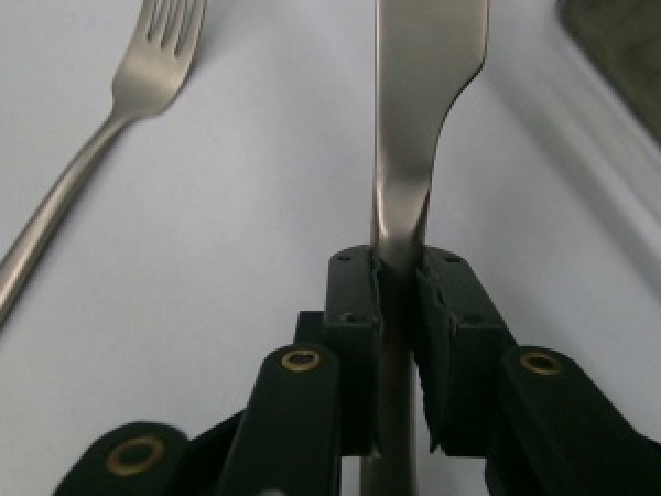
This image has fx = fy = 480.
Prompt: What is the distance between the steel table knife located at column 428, row 84 and the steel fork located at column 45, row 239, measured point to point?
(1) 5.3 in
(2) 9.3 in
Response: 1

Prompt: Could you estimate how far the steel fork located at column 45, row 239 is from the camera?
(1) 2.0 in
(2) 1.1 in
(3) 6.2 in
(4) 3.5 in
Response: 3

Prompt: Depth estimate for the point at column 300, row 106, please.
(1) 13.0 in
(2) 6.3 in
(3) 3.0 in
(4) 26.8 in
Response: 2

